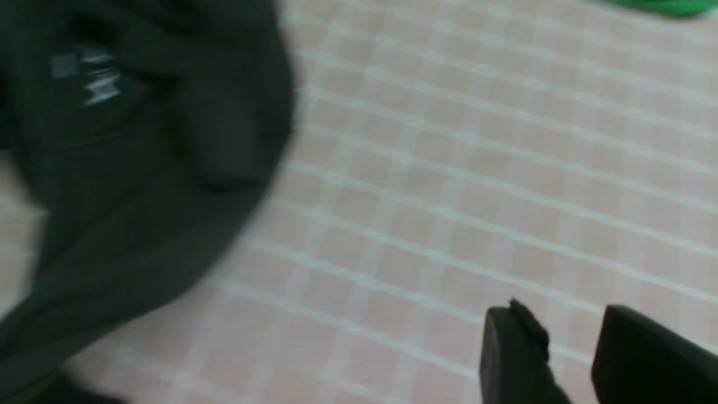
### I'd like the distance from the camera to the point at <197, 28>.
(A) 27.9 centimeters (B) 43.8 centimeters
B

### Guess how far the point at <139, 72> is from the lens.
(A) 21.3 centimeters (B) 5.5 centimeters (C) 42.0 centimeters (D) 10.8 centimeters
C

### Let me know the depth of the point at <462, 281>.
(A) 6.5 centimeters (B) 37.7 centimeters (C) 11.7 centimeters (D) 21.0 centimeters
B

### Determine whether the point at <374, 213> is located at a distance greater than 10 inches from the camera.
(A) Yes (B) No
A

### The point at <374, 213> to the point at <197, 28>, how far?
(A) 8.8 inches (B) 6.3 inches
A

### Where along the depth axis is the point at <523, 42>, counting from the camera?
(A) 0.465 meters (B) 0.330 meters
A

